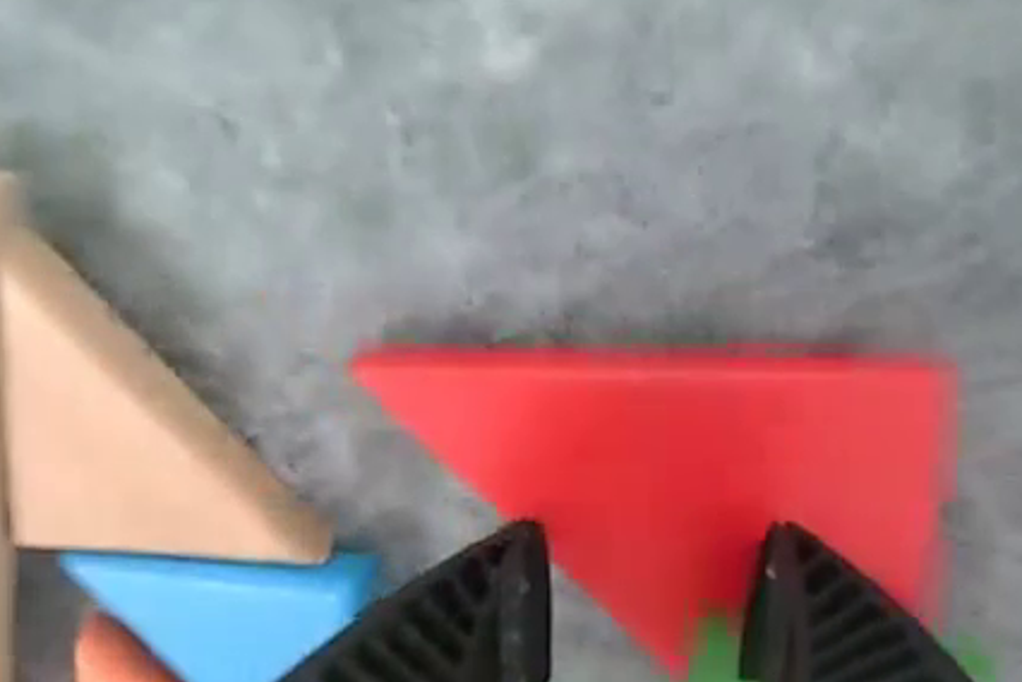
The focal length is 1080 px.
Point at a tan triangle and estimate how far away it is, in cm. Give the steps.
Position in the image: (109, 447)
Edge pixels: (18, 541), (182, 379)
Span in the image = sqrt((182 - 18)**2 + (541 - 379)**2) = 231 px
True span ~ 2.6 cm
Depth = focal length * true span / span in the image = 1080 * 2.6 / 231 = 12.2 cm
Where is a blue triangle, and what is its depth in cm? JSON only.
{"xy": [229, 615], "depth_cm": 12.6}
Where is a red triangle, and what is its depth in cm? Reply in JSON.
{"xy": [684, 447], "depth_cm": 13.0}
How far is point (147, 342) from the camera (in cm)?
12.6
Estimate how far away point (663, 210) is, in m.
0.129
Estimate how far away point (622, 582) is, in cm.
13.7
